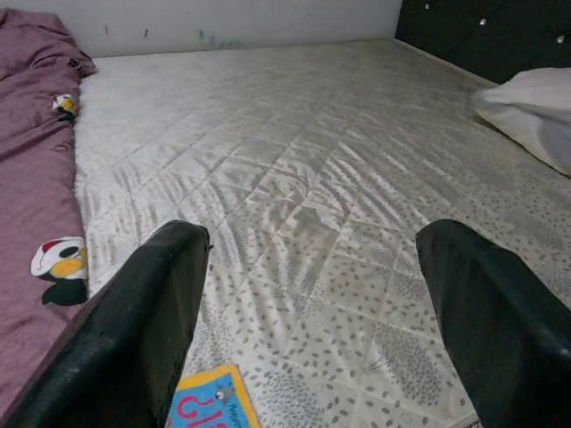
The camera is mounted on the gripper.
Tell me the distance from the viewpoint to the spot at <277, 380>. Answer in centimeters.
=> Looks like 40.4cm.
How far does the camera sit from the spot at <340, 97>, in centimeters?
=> I'd say 102.5cm.
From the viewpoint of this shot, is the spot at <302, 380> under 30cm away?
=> no
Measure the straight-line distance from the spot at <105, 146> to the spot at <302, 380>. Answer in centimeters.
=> Approximately 62.2cm.
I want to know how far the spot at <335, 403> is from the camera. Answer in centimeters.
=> The depth is 38.8cm.
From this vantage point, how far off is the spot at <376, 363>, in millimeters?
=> 425mm from the camera.
